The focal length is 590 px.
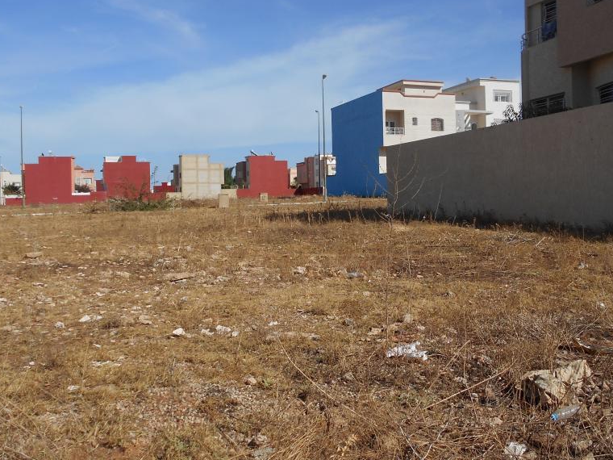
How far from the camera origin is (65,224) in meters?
19.0

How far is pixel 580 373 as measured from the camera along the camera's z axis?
134 inches

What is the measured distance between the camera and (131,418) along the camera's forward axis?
3.26 m

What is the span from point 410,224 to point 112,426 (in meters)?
12.0

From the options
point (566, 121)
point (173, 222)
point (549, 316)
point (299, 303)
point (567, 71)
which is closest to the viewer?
point (549, 316)

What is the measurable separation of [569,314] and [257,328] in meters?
2.69

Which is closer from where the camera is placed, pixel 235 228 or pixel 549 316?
pixel 549 316

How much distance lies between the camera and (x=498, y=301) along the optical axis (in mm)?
5635

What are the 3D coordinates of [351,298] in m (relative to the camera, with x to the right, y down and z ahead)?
(0.47, 0.71, 6.20)

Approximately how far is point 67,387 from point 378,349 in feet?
6.79

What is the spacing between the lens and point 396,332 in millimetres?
4789

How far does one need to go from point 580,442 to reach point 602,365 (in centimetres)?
108

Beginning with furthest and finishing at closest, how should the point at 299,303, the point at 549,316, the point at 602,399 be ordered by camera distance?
1. the point at 299,303
2. the point at 549,316
3. the point at 602,399

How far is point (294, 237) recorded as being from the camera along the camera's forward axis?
1250 cm

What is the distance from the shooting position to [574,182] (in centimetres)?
1244

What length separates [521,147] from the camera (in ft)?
46.2

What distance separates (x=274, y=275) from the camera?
8069mm

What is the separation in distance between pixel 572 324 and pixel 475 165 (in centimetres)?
1171

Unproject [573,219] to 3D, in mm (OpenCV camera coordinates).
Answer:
(5792, -236, 12490)

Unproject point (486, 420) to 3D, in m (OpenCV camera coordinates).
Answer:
(0.92, 0.97, 2.99)

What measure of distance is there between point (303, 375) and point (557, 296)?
3.38 meters

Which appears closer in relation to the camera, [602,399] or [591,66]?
[602,399]

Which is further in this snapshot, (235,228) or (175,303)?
(235,228)
